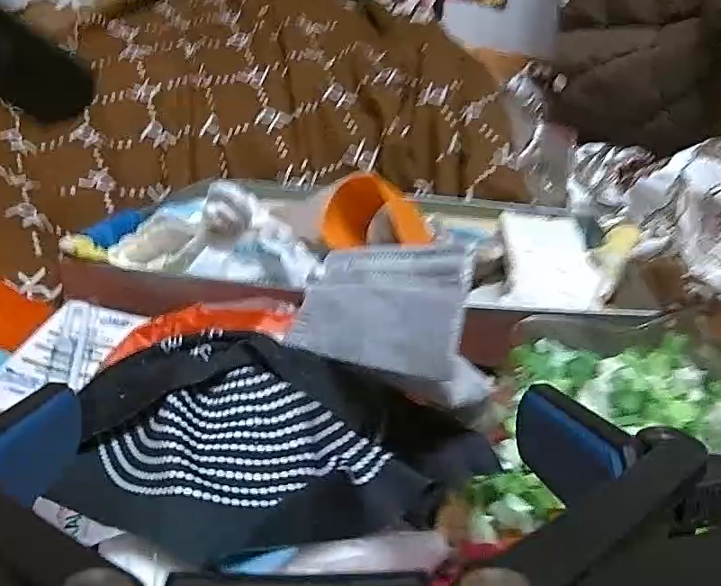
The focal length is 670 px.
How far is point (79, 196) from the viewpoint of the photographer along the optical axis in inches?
20.31

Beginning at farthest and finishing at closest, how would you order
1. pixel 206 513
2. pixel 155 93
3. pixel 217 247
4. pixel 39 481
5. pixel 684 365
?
pixel 155 93 > pixel 217 247 > pixel 684 365 > pixel 206 513 > pixel 39 481

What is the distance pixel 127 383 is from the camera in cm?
23.1

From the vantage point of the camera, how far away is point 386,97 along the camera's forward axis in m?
0.685

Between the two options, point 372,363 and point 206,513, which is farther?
point 372,363

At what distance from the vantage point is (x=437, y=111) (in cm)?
67.3

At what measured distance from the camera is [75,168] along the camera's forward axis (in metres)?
0.541

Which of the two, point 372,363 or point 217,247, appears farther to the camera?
point 217,247

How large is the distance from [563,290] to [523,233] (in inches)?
1.97

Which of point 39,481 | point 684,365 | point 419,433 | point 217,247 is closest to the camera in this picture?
point 39,481

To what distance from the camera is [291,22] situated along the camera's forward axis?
781 millimetres

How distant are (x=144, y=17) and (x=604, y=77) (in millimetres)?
607

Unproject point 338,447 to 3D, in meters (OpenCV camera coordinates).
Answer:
(-0.007, 0.051, 0.218)

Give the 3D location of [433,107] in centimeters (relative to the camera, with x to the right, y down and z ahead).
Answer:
(7.7, -19.1, 67.5)

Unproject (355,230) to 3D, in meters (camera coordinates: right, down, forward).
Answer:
(-0.003, -0.039, 0.415)

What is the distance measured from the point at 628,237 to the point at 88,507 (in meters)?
0.381

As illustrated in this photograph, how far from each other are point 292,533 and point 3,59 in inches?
5.65

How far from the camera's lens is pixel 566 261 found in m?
0.393

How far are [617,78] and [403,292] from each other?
27.36 inches

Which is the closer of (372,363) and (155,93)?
(372,363)

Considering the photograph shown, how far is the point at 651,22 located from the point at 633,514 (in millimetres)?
884

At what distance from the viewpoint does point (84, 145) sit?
0.572 metres

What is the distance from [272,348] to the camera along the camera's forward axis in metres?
0.242
